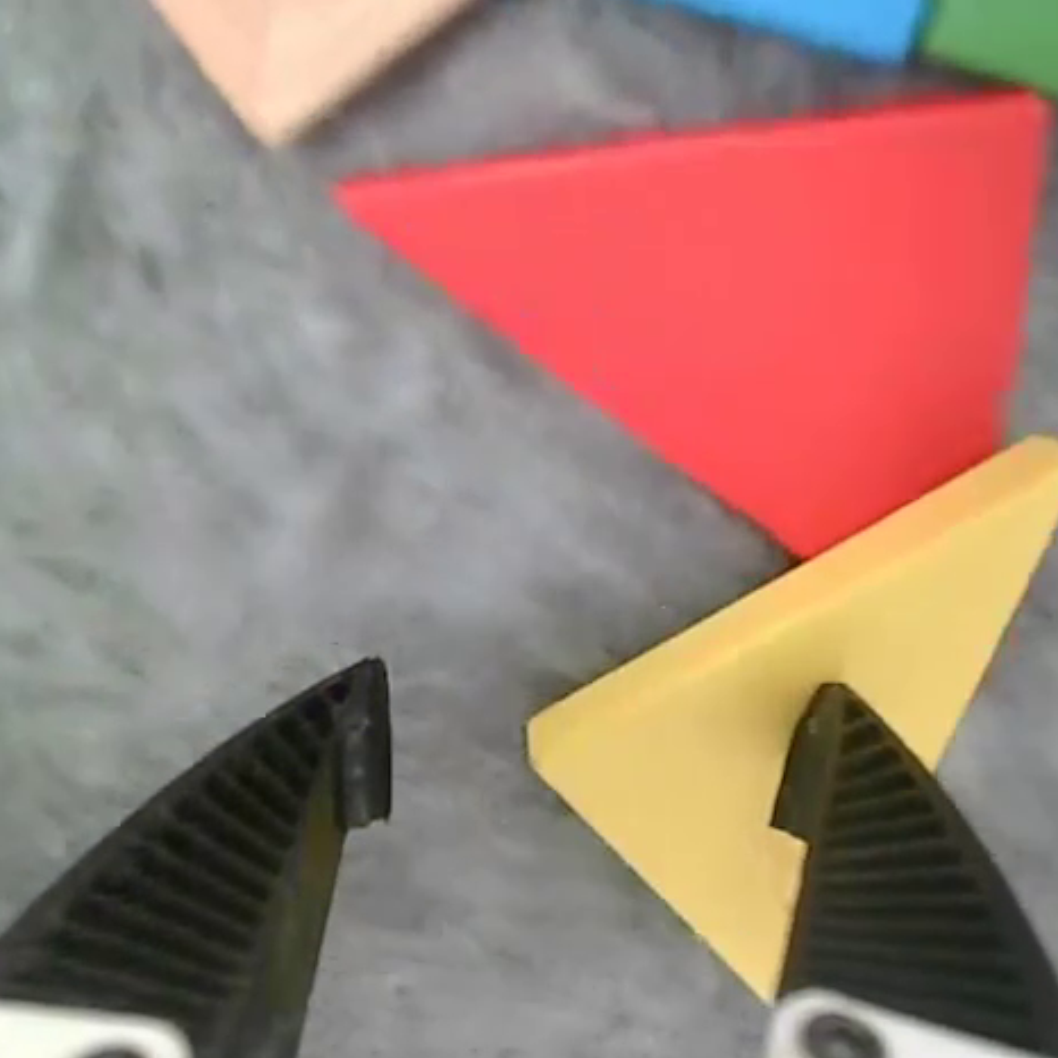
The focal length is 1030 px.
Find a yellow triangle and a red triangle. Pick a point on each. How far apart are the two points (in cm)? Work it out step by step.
Yellow triangle: pixel (666, 752), depth ≈ 12.9 cm
Red triangle: pixel (788, 298), depth ≈ 11.6 cm
Difference in the image plane ≈ 5.5 cm
Depth difference = 12.9 − 11.6 = 1.3 cm
Distance = √(difference in the image plane² + depth difference²) = √(5.5² + 1.3²) = 5.7 cm
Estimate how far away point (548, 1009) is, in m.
0.17
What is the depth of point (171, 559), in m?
0.13
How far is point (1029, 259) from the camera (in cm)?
11.8
